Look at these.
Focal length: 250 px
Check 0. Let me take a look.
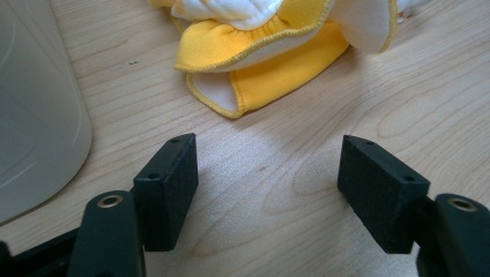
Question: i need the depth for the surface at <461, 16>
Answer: 165 mm

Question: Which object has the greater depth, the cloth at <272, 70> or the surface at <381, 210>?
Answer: the cloth at <272, 70>

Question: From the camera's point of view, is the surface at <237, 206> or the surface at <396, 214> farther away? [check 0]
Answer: the surface at <237, 206>

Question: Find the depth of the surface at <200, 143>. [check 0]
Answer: 117 mm

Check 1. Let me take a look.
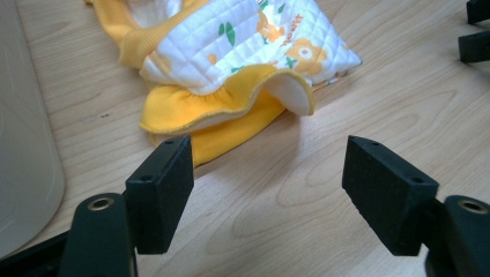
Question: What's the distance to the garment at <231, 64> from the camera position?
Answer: 153 mm

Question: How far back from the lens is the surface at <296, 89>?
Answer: 124 mm

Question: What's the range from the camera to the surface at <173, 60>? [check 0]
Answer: 143 mm

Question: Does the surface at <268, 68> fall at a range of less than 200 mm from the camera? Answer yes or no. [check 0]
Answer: yes

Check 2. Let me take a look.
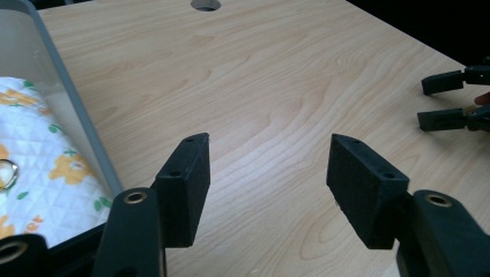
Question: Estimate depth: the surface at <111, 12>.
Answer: 368 mm

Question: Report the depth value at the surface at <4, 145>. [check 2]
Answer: 185 mm

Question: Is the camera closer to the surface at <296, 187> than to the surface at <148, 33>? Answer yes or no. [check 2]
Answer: yes

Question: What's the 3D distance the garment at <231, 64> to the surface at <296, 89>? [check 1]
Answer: 49 mm

